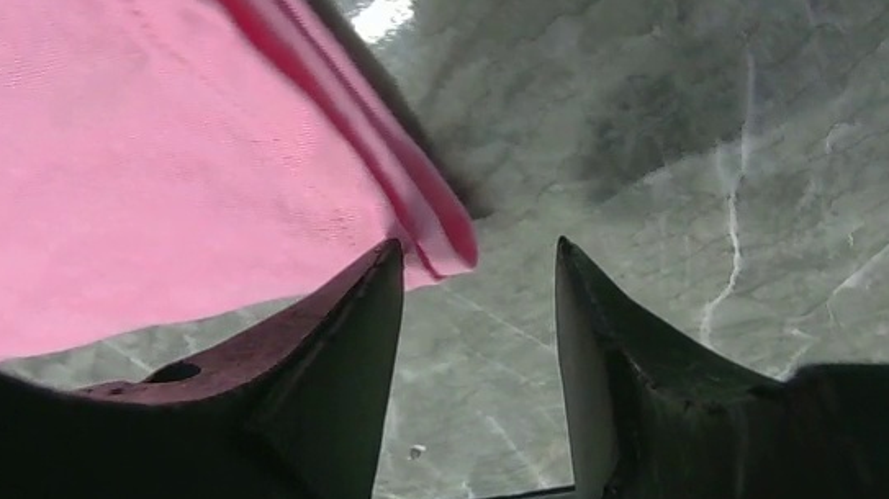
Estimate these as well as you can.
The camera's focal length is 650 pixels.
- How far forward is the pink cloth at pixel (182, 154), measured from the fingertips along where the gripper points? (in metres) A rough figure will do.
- approx. 0.02 m
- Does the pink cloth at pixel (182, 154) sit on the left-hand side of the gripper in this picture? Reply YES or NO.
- YES
